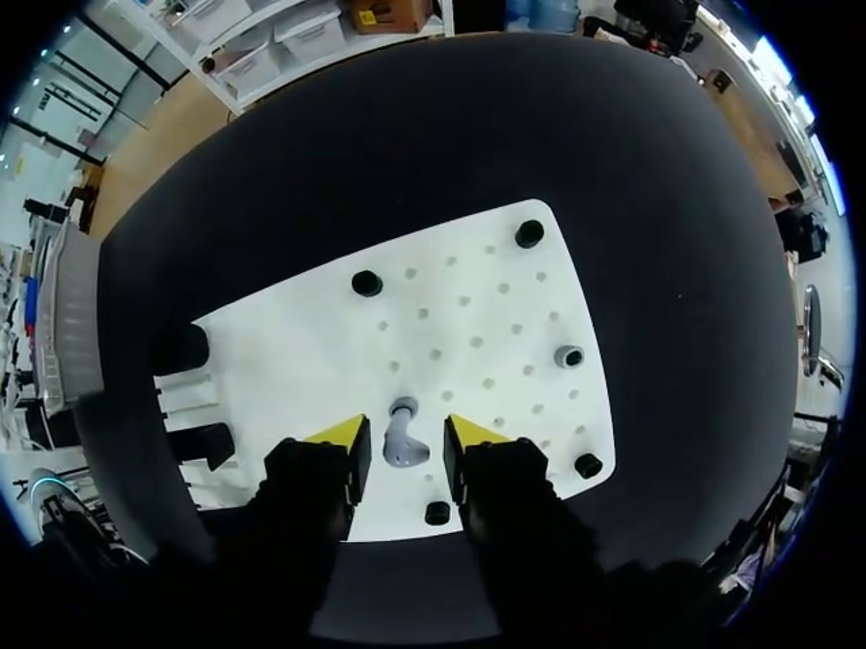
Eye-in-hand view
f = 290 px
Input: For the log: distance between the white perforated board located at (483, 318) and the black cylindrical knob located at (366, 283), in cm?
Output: 5.6cm
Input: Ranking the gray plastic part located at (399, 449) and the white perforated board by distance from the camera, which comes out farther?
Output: The white perforated board
